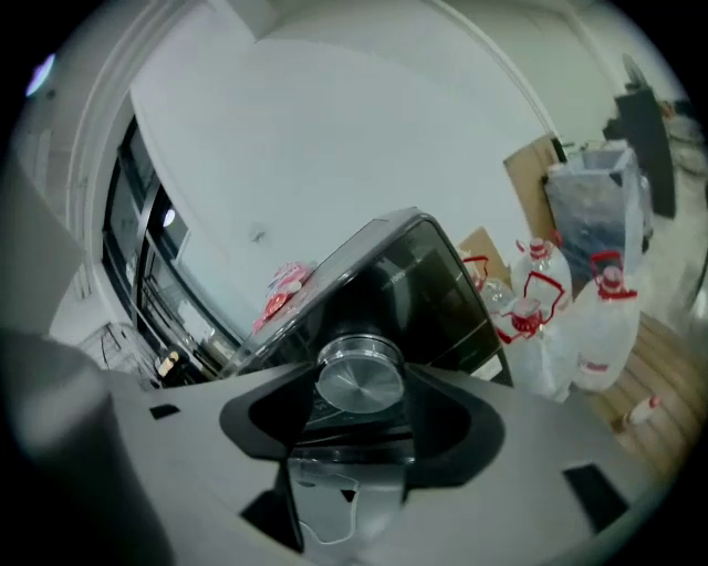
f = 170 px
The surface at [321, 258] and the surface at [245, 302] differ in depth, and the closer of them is the surface at [321, 258].
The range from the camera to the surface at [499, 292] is 0.53 m.
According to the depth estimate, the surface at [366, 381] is 0.10 m from the camera.
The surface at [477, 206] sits 0.72 m from the camera.
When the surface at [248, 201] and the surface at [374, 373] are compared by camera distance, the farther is the surface at [248, 201].
